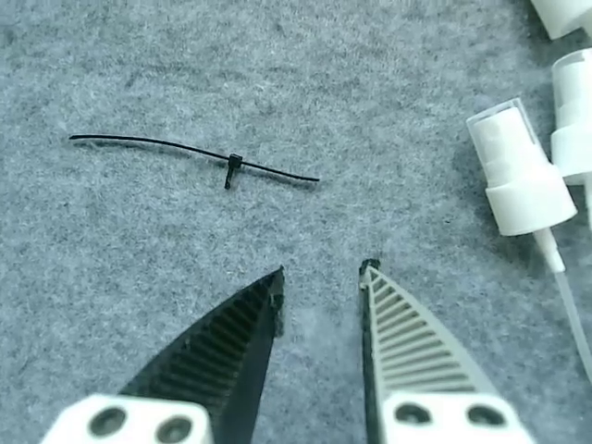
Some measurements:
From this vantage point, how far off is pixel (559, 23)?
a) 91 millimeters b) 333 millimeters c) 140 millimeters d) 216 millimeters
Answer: c
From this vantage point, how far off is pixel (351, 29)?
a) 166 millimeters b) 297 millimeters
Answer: a
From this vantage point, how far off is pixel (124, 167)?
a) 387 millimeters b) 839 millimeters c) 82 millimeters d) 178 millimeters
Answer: d
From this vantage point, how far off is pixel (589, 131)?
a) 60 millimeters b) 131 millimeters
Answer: b
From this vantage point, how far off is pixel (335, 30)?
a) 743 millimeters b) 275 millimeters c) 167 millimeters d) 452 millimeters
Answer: c
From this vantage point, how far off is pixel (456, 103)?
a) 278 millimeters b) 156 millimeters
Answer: b
